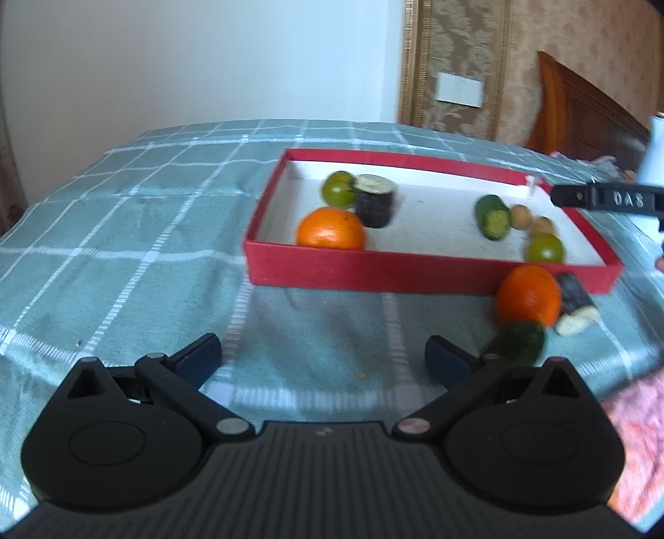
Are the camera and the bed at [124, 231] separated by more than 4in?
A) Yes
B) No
A
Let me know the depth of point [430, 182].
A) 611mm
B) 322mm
B
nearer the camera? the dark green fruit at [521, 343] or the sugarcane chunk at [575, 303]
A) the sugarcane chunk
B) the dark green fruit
B
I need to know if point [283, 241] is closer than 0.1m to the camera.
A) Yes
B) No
B
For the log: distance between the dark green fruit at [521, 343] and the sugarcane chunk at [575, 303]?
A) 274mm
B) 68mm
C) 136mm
B
